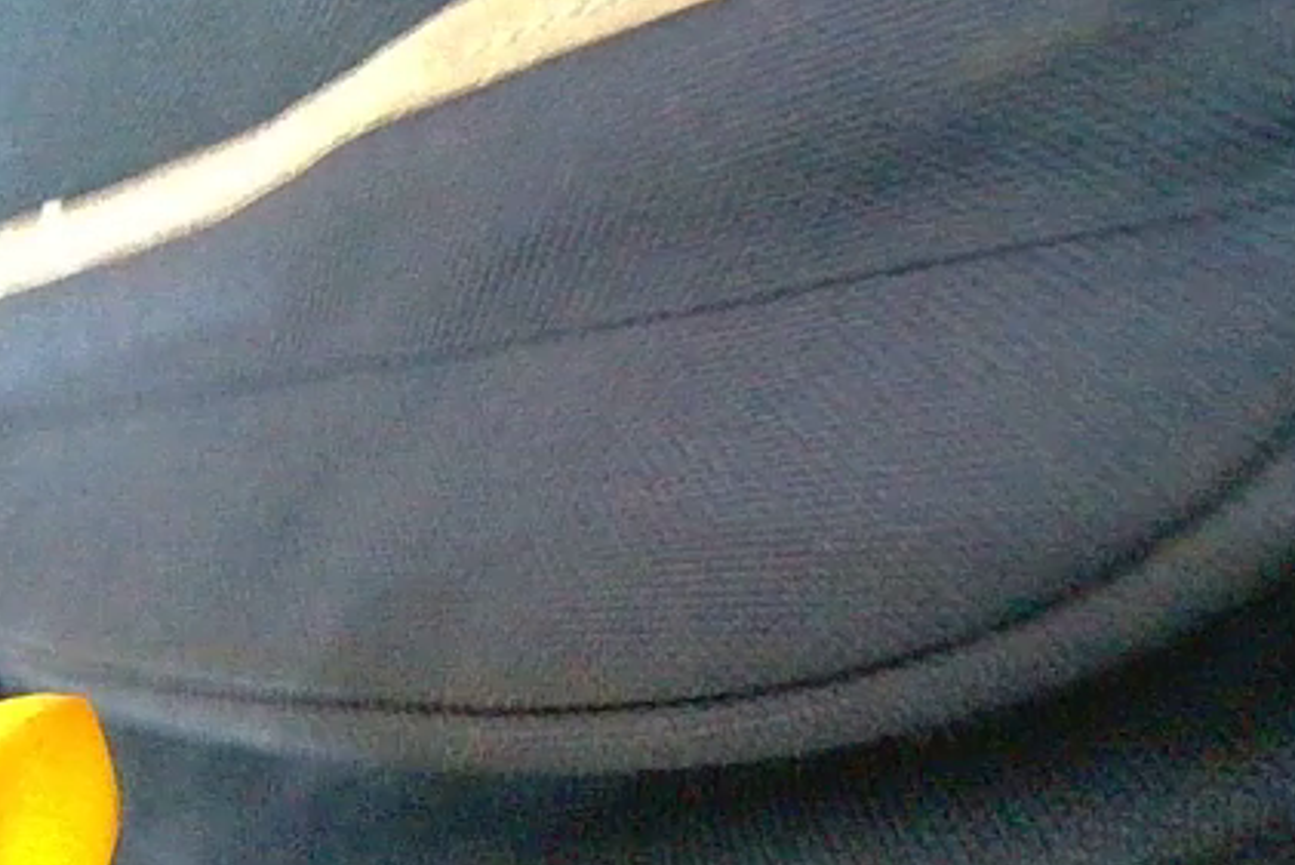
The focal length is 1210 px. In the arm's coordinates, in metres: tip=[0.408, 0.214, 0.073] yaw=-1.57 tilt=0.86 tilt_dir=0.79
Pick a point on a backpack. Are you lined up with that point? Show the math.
Backpack: pixel (773, 300)
Going straight down, the gripper lands at: (853, 727)
Error right in the image ≈ -0.010 m
Error up in the image ≈ 0.040 m
Image right, in the arm's axes = (cos(yaw), sin(yaw)) = (cos(-1.57), sin(-1.57)) = (0.001, -1.000)
Image up, in the arm's axes = (-sin(yaw), cos(yaw)) = (1.000, 0.001)
Move = error right * image right + error up * image up = -0.010 * (0.001, -1.000) + 0.040 * (1.000, 0.001) = (0.040, 0.010) m
Target = tip + move = (0.408, 0.214) + (0.040, 0.010) = (0.448, 0.224) m
Length of the move = sqrt(0.040^2 + 0.010^2) = 0.041 m
Lined up (within 0.02 m)? 0.041 >= 0.02, so no
